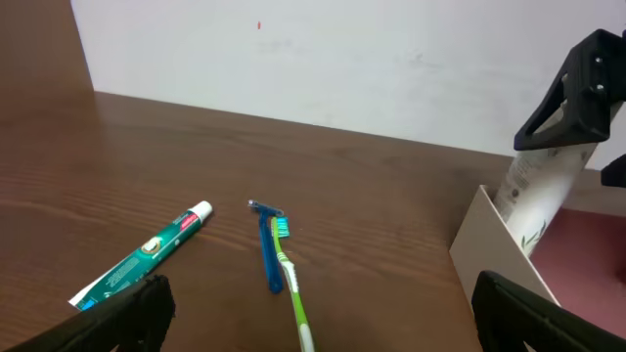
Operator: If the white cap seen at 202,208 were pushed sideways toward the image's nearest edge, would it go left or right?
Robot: left
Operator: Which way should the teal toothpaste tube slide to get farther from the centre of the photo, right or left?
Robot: left
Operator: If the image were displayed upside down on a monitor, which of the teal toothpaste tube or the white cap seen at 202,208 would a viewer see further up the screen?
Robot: the teal toothpaste tube
